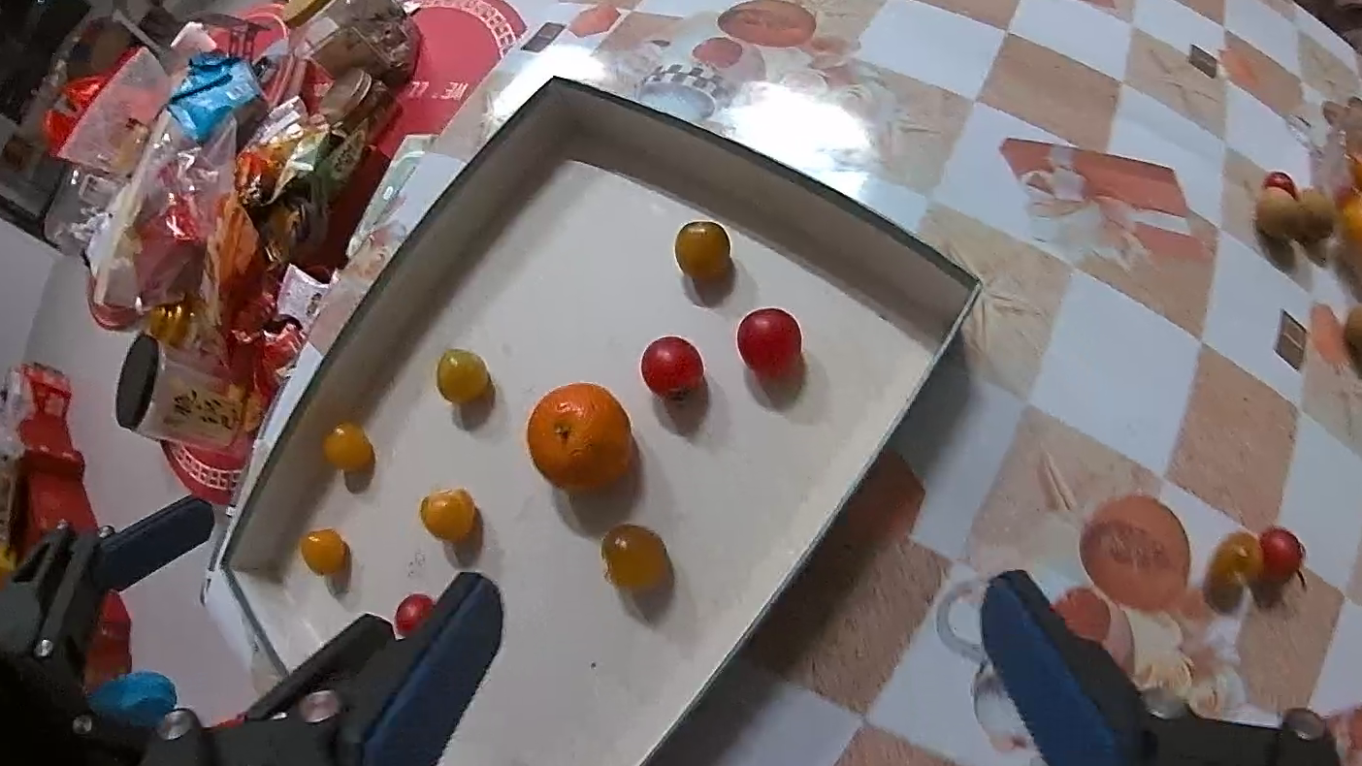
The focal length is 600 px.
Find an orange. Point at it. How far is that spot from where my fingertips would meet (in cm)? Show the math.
Where the fingertips would meet: pixel (745, 576), depth ≈ 12.9 cm
Orange: pixel (579, 430), depth ≈ 18.9 cm
Forward = object depth − fingertip depth = 18.9 − 12.9 = 6.0 cm
Right of the fingertips ≈ -5.3 cm
Down from the fingertips ≈ -3.1 cm
Distance = √(forward² + right² + down²) = √(6.0² + (-5.3)² + (-3.1)²) = 8.6 cm
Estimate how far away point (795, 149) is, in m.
0.242
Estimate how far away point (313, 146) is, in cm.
46.2
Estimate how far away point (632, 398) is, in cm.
22.2
